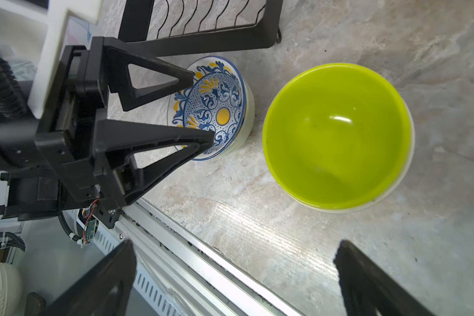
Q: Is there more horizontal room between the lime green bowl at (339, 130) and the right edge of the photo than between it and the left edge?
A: no
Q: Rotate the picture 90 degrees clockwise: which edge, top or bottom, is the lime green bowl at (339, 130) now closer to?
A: bottom
